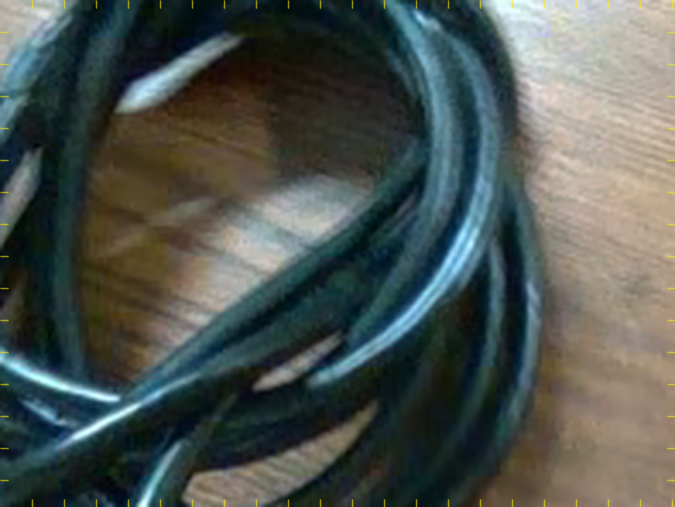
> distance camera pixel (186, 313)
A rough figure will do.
200 mm.
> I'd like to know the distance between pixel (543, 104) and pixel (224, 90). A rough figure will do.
60 mm.
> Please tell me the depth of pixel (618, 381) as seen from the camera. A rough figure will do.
177 mm.
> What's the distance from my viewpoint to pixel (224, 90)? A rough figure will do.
213 mm.
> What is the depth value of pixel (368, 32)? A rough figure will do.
196 mm.
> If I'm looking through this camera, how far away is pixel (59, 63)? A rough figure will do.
191 mm.
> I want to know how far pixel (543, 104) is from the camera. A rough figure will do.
196 mm.
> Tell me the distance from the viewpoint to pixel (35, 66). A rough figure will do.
195 mm.
